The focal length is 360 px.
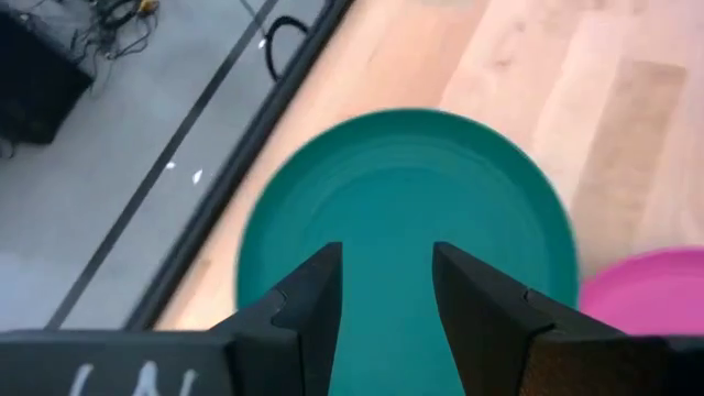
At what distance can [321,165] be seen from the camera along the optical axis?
0.327 m

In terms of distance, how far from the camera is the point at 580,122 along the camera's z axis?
0.313 meters

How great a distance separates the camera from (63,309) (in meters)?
1.487

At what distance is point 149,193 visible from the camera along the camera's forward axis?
1627mm

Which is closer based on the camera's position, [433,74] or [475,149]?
[475,149]

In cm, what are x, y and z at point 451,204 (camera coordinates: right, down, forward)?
(8.0, 0.2, 29.7)

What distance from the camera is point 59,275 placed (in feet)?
5.156

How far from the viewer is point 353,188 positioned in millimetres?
323

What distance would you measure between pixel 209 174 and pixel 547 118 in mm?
1494

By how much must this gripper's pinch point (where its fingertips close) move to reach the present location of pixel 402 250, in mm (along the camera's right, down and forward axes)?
(29, 21, 187)

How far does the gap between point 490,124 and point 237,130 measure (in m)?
1.484

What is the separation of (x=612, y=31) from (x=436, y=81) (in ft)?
0.561

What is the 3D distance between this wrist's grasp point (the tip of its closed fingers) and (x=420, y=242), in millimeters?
191

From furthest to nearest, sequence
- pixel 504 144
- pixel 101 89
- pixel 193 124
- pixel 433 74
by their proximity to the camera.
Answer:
pixel 101 89 > pixel 193 124 > pixel 433 74 > pixel 504 144

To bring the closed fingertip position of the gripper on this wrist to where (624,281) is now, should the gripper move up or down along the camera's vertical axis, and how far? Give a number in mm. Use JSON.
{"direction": "down", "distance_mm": 36}

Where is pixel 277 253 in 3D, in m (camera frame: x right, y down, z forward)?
(-0.067, 0.045, 0.309)

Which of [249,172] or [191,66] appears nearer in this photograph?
[249,172]

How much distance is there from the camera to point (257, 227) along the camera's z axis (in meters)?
0.308

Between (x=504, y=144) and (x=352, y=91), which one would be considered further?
(x=352, y=91)

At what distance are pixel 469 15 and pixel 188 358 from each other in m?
0.441

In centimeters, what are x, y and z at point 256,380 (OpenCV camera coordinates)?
(-1.1, 2.0, 4.0)

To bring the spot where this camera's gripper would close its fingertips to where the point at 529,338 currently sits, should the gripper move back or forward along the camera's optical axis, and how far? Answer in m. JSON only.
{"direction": "back", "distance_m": 0.052}

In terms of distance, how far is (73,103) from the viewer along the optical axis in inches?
80.53

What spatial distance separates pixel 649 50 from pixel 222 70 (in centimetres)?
185.4

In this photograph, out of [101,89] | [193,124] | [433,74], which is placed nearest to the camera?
[433,74]

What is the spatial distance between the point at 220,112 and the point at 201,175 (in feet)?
1.100

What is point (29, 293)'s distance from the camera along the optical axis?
157.7 centimetres
